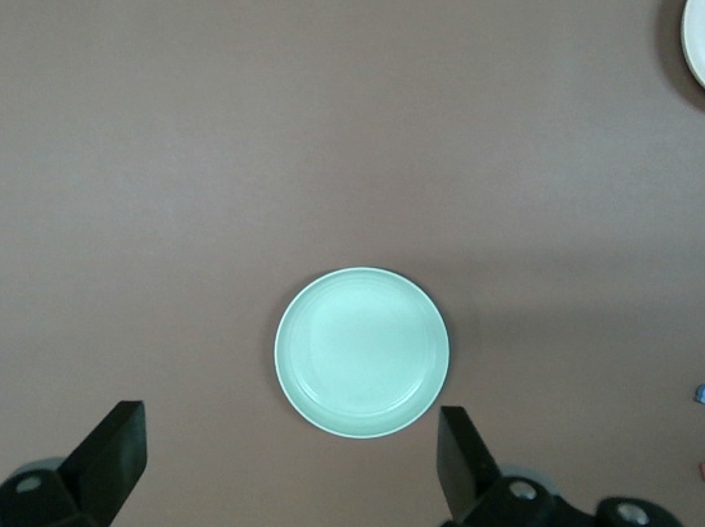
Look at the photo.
Question: need to line the fingers up with the green plate at 361,350, which way, left or right?
(a) right (b) left
Answer: (a)

Question: tcp to the green plate at 361,350 along the approach axis, how far
(a) 16 inches (b) 36 inches
Answer: (a)

